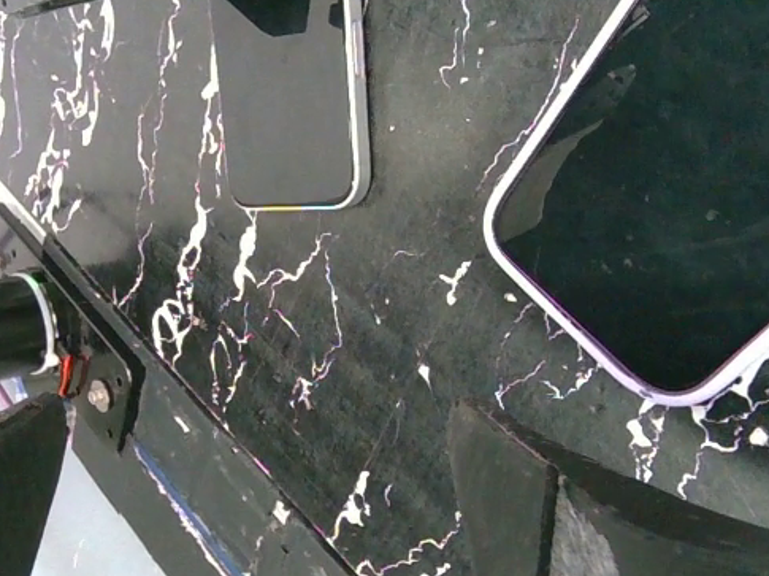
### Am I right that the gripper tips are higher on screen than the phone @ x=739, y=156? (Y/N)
N.

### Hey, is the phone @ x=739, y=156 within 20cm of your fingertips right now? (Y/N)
Y.

